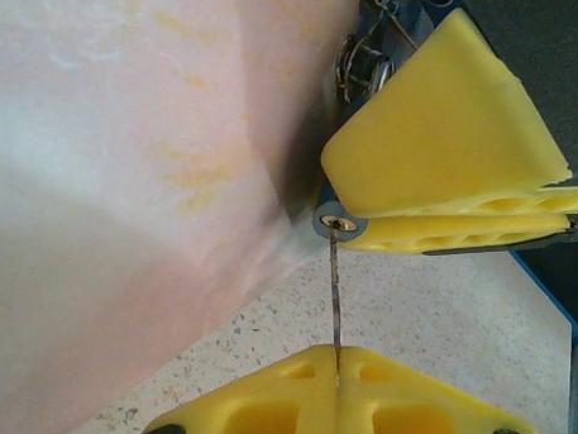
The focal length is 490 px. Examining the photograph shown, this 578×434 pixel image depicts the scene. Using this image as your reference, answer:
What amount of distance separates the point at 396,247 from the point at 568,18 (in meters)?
0.06

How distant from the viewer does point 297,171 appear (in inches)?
4.06

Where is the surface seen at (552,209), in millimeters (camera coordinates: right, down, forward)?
(52, -1, 93)

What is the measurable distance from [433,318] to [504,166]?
1.098ft

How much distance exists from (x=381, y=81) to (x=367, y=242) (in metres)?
0.04

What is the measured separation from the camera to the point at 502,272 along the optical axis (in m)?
0.57

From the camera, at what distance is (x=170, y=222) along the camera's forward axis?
69 millimetres

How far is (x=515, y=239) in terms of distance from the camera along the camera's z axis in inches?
4.87

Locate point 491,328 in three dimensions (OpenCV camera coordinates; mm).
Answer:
(189, 104, 448)

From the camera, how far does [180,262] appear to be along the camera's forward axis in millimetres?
76

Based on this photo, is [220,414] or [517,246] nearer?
[220,414]

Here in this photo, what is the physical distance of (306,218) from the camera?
11.8 centimetres

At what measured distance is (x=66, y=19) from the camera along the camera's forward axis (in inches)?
1.84

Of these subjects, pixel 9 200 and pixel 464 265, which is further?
pixel 464 265

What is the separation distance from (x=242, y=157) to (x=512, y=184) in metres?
0.05

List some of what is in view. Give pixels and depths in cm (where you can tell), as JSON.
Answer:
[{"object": "padlock", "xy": [332, 223], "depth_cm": 10.6}, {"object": "tin", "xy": [91, 144], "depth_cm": 5.4}, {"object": "key", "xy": [334, 296]}]

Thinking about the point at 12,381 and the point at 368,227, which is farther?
the point at 368,227

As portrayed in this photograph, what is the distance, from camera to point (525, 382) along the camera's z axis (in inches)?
16.63
